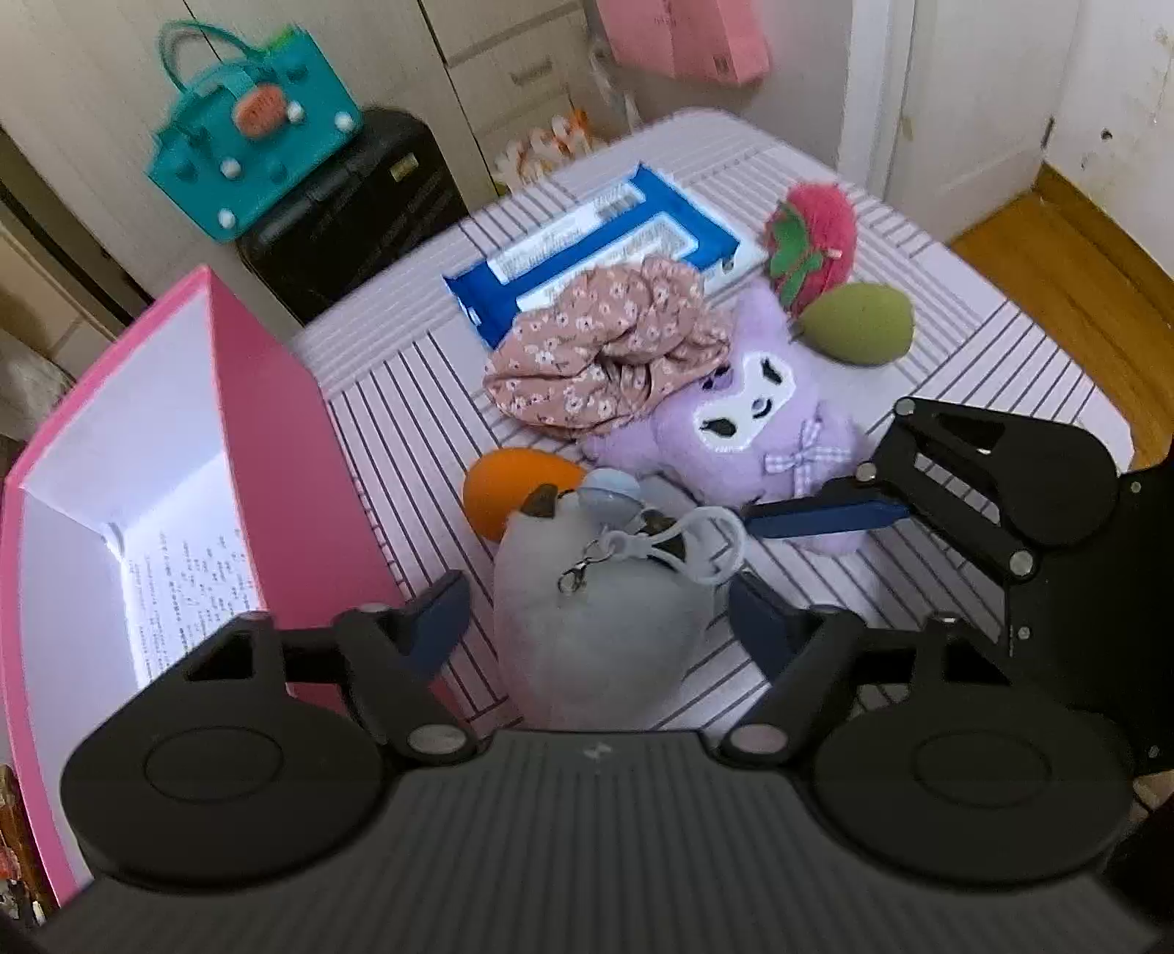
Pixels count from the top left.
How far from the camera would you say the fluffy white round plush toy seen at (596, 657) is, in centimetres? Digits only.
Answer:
15.3
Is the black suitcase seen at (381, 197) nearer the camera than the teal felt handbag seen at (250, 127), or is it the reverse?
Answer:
teal felt handbag
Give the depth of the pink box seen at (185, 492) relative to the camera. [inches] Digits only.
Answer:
11.3
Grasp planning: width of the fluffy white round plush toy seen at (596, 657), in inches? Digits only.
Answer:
2.7
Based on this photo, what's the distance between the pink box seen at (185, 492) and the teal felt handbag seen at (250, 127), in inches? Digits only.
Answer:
23.0
